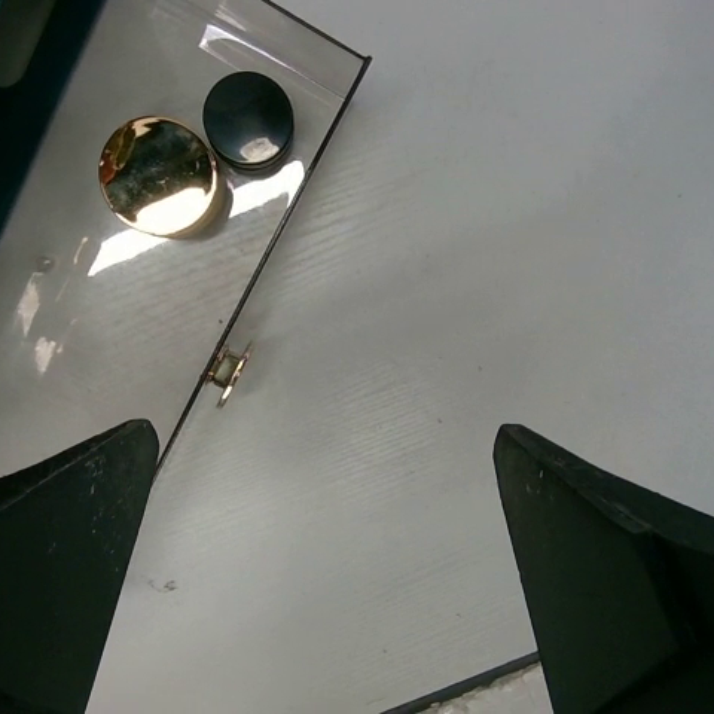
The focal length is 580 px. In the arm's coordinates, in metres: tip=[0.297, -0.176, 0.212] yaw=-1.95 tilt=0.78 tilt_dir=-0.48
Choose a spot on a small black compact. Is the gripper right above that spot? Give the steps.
Small black compact: pixel (249, 110)
Going straight down, the gripper lands at: (306, 358)
Error right in the image ≈ -0.028 m
Error up in the image ≈ 0.128 m
Image right, in the arm's axes = (cos(yaw), sin(yaw)) = (cos(-1.95), sin(-1.95)) = (-0.370, -0.929)
Image up, in the arm's axes = (-sin(yaw), cos(yaw)) = (0.929, -0.370)
Move = error right * image right + error up * image up = -0.028 * (-0.370, -0.929) + 0.128 * (0.929, -0.370) = (0.129, -0.021) m
New position = tip + move = (0.297, -0.176) + (0.129, -0.021) = (0.426, -0.197) m
Distance to move = sqrt(0.129^2 + (-0.021)^2) = 0.131 m
Lined up (within 0.02 m)? 0.131 >= 0.02, so no
